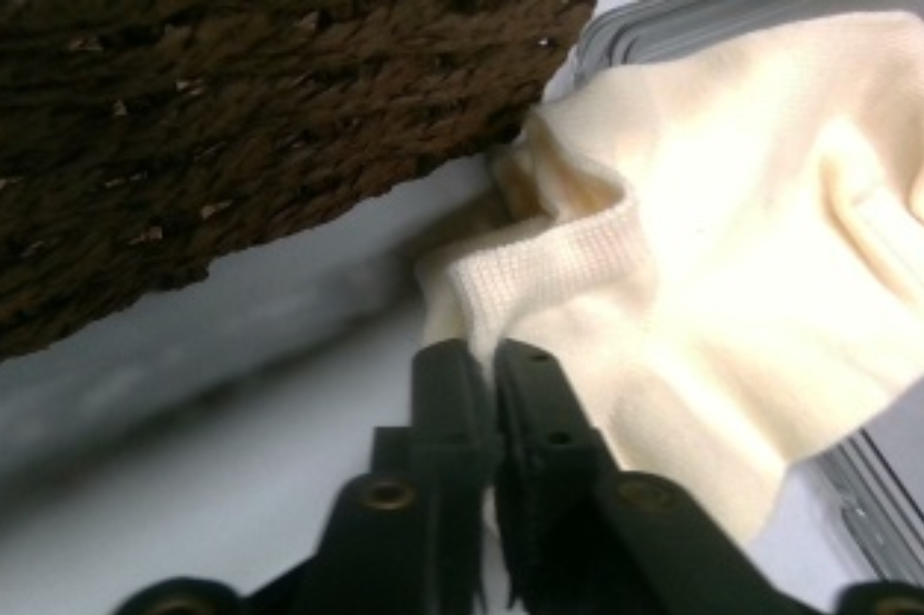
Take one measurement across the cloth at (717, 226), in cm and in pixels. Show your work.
True size ≈ 7.6 cm
Edges: (588, 86), (883, 407)
Size in pixels = √((883 − 588)² + (407 − 86)²) = 436 px
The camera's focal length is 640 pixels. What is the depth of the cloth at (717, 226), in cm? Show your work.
Distance = focal length × true size / size in pixels = 640 × 7.6 / 436 = 11.2 cm
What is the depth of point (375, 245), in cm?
13.0
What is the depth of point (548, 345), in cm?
9.8
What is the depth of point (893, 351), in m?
0.12
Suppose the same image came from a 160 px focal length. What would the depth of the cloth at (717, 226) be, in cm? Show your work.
Distance = focal length × true size / size in pixels = 160 × 7.6 / 436 = 2.8 cm
